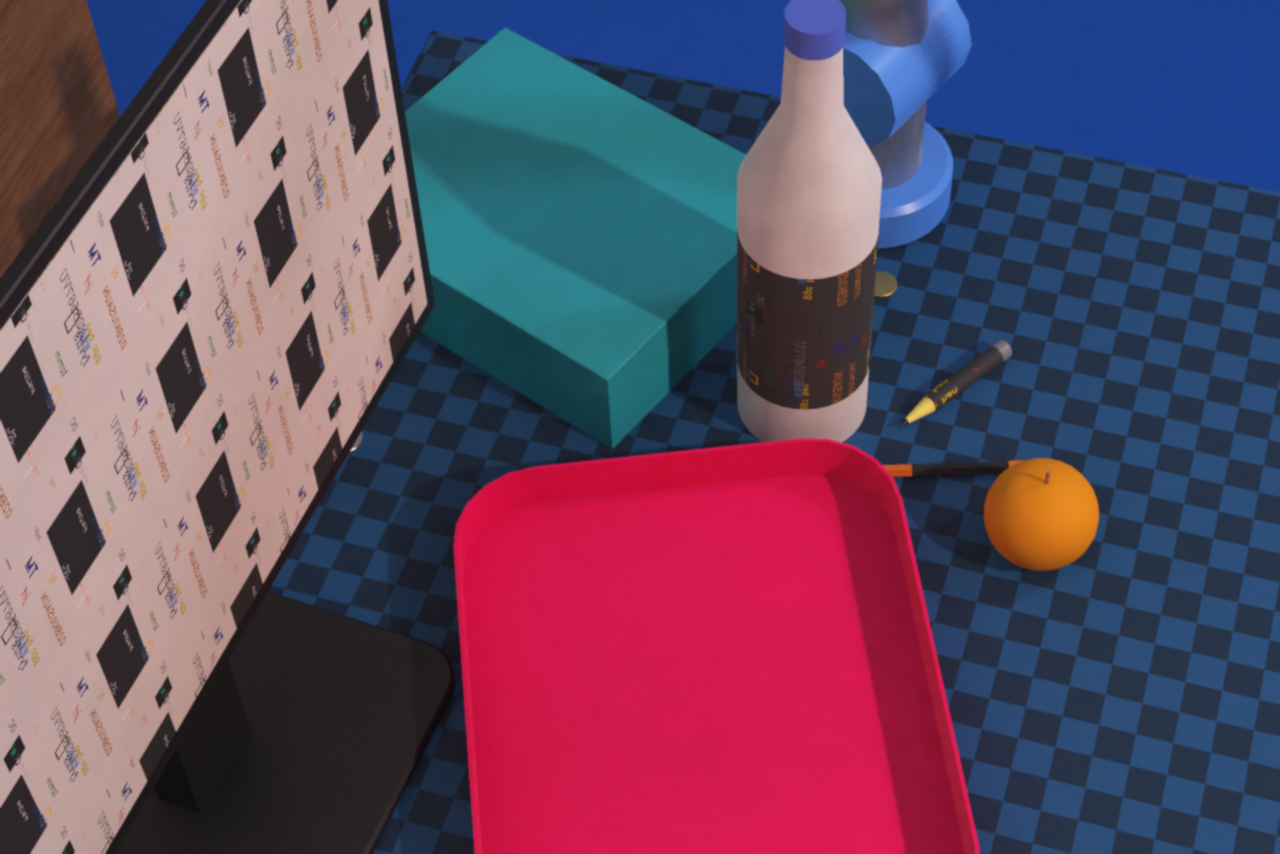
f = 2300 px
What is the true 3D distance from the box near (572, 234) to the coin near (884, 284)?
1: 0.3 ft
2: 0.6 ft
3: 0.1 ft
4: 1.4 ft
2
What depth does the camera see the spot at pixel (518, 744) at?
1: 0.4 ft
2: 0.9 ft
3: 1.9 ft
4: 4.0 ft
4
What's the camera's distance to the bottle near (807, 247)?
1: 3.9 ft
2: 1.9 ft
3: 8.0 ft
1
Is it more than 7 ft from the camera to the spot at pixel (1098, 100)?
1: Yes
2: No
1
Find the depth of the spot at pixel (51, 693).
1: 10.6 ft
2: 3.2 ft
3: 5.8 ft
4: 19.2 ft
2
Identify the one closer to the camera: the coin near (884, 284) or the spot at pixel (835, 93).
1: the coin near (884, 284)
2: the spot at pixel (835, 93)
2
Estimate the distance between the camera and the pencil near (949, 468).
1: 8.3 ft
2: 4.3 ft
2
